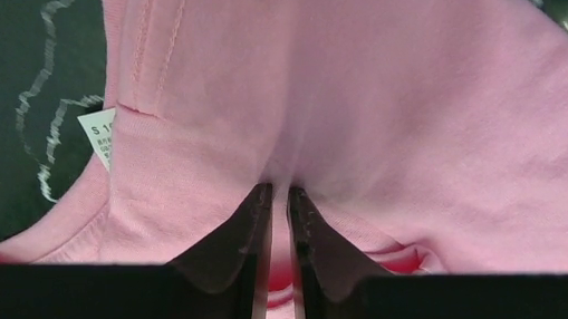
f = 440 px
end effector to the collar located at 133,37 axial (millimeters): 24
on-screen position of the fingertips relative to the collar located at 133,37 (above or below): below
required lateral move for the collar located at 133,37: left
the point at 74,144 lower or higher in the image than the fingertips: higher
